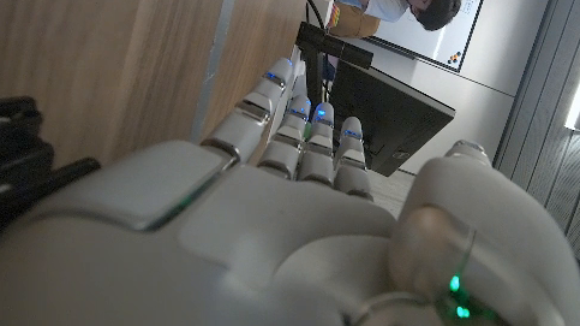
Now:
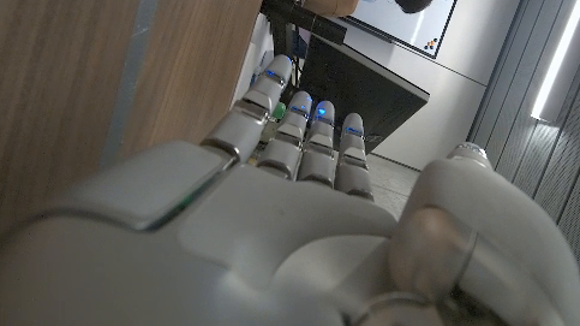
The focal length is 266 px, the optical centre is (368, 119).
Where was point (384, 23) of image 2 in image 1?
[406, 40]
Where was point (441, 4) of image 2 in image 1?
[463, 18]
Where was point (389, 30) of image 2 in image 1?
[411, 47]
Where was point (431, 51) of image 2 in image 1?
[455, 64]
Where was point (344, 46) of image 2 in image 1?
[370, 69]
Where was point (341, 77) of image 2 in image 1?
[368, 97]
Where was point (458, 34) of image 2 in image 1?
[481, 46]
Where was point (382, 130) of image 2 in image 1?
[408, 147]
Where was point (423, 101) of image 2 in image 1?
[449, 117]
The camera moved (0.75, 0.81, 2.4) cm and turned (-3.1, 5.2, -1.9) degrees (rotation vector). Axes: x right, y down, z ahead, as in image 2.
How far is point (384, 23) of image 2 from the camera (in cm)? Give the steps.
Same point in image 1: (406, 40)
Lens distortion: small, but non-square pixels can throw off triangulation
Estimated depth ≈ 196.4 cm
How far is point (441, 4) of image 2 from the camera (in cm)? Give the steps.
Same point in image 1: (463, 18)
Lens distortion: small, but non-square pixels can throw off triangulation
Estimated depth ≈ 201.1 cm
